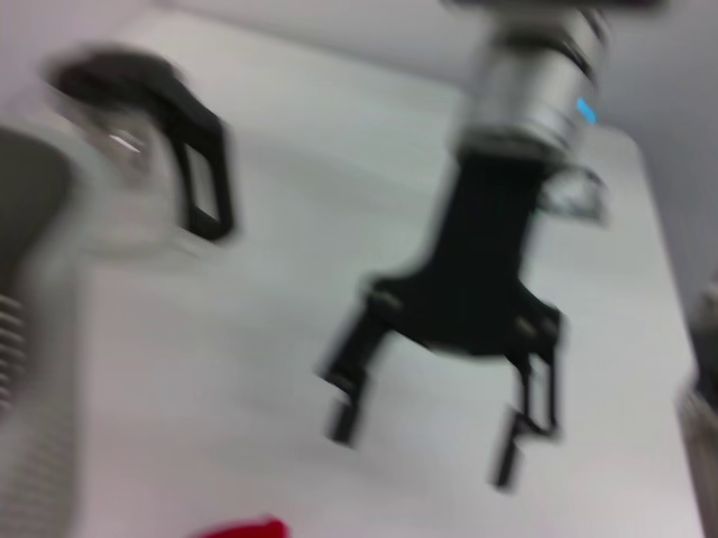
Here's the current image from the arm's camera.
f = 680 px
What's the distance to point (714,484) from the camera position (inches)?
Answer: 51.2
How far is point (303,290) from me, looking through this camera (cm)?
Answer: 48.7
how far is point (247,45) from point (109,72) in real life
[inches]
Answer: 15.0
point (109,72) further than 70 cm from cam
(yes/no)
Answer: no
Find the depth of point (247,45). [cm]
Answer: 77.9
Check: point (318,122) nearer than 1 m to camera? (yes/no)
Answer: yes
